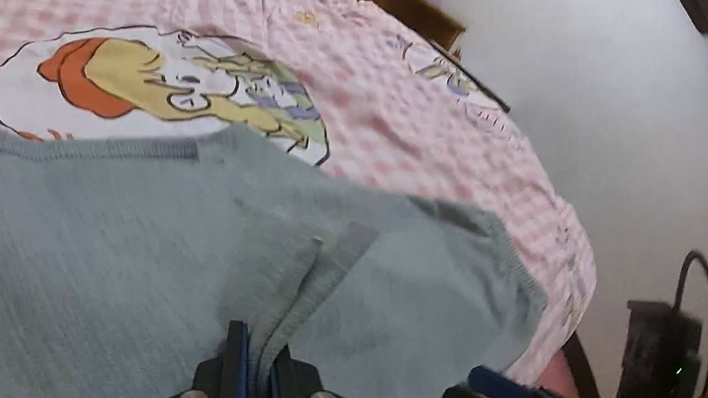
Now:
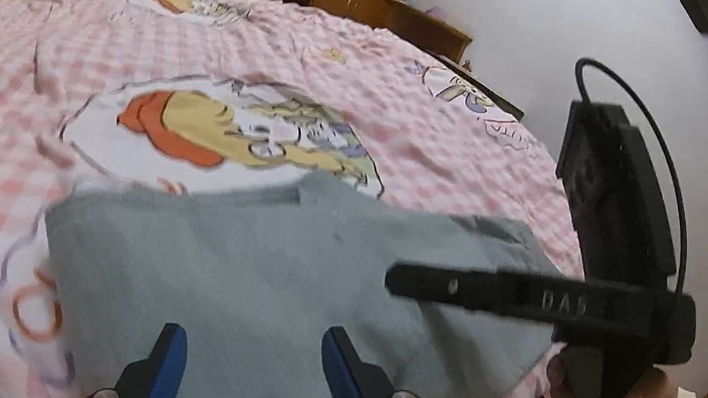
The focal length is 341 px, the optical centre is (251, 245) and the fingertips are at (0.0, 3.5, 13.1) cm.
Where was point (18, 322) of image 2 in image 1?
out of view
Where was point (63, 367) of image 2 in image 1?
out of view
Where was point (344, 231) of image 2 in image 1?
[254, 198]
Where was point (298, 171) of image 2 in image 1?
[219, 125]
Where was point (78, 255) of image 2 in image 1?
out of view
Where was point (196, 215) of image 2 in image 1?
[56, 165]
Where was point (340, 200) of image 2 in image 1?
[260, 162]
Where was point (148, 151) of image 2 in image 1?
[55, 100]
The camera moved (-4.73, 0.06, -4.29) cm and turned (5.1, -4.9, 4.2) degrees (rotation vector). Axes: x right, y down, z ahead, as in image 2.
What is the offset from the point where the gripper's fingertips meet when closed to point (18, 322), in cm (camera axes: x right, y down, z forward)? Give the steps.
Same point in image 1: out of view, so can't triangulate
Estimated depth ≈ 13.5 cm
Right of the camera ≈ -11.3 cm
Down from the camera ≈ 3.7 cm
Offset = (right, down, depth) - fingertips = (-11.3, 3.7, 13.5) - (0.0, 3.5, 13.1) = (-11.3, 0.2, 0.4) cm
If I closed now, would that point be between the fingertips? no
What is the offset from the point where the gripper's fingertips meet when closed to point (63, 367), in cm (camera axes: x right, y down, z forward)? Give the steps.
Same point in image 1: out of view, so can't triangulate
Estimated depth ≈ 13.4 cm
Right of the camera ≈ -8.7 cm
Down from the camera ≈ 5.7 cm
Offset = (right, down, depth) - fingertips = (-8.7, 5.7, 13.4) - (0.0, 3.5, 13.1) = (-8.7, 2.2, 0.3) cm
If I closed now, would that point be between the fingertips? no
